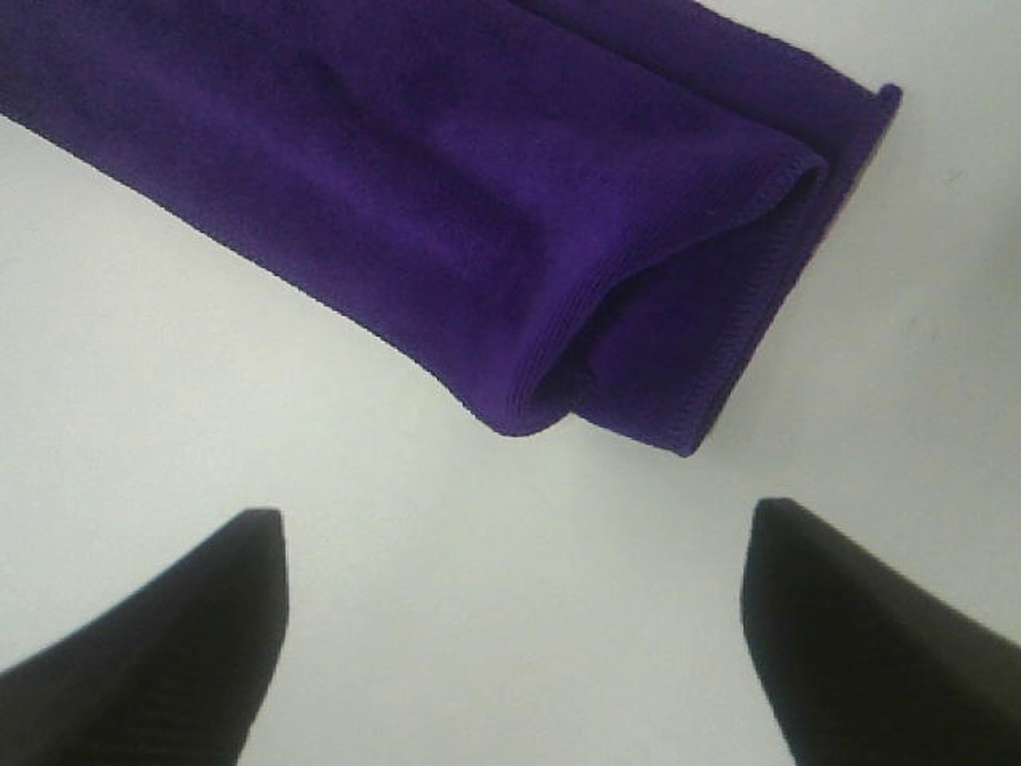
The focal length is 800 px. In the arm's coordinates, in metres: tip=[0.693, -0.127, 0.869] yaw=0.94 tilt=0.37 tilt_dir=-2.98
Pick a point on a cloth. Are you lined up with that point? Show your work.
Cloth: at (568, 200)
Spot straight below the gripper: (607, 421)
Gap right in the picture ≈ -0.011 m
Gap up in the picture ≈ 0.063 m
Picture right, in the arm's axes = (cos(yaw), sin(yaw)) = (cos(0.94), sin(0.94)) = (0.590, 0.808)
Picture up, in the arm's axes = (-sin(yaw), cos(yaw)) = (-0.808, 0.590)
Move = gap right × picture right + gap up × picture up = -0.011 × (0.590, 0.808) + 0.063 × (-0.808, 0.590) = (-0.057, 0.028) m
Target = tip + move = (0.693, -0.127) + (-0.057, 0.028) = (0.636, -0.099) m
Distance to move = √((-0.057)² + 0.028²) = 0.064 m
Lined up (within 0.02 m)? 0.064 ≥ 0.02, so no
